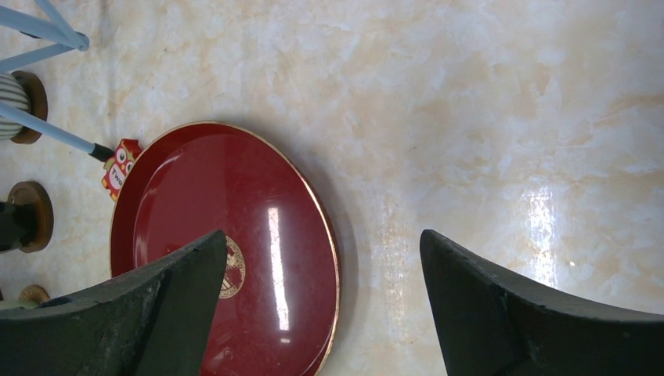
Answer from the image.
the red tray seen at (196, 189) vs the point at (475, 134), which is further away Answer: The red tray seen at (196, 189)
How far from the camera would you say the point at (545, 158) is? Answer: 24.0 cm
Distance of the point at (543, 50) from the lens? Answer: 23.8 cm
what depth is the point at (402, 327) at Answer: 28.8 cm
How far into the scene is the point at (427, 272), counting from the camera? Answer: 13.9 cm
